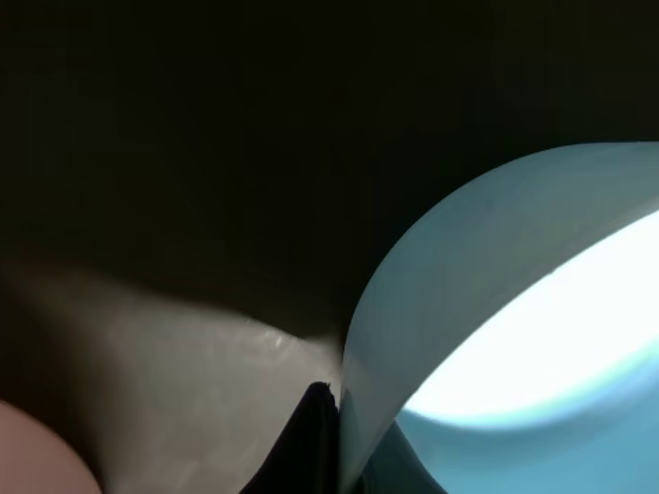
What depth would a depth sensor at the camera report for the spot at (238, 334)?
10.3 cm
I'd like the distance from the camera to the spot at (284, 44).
7.7 cm
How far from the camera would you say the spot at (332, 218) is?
9.3 cm
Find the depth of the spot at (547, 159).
9.1 cm
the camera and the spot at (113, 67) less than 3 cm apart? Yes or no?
no
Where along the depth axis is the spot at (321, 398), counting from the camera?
8.3 cm
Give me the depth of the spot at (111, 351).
10.0 cm
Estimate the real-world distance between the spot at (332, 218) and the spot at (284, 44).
3.4 cm
